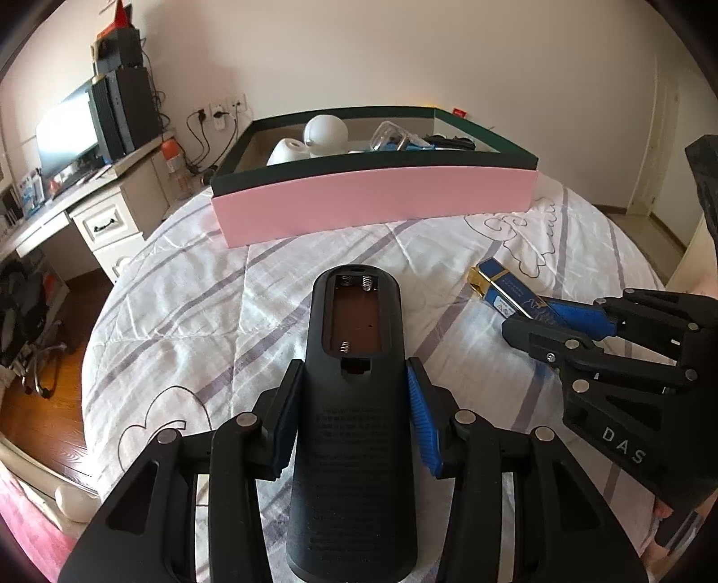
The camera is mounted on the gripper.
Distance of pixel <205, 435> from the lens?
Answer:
0.072 meters
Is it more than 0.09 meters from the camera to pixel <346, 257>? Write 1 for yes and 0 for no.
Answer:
1
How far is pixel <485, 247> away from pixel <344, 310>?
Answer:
0.122 meters
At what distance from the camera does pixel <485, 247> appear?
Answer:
0.183 meters
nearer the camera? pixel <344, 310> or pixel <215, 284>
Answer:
Pixel <344, 310>
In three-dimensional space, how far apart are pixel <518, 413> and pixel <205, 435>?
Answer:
0.127 meters
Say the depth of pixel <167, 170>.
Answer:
0.838 meters
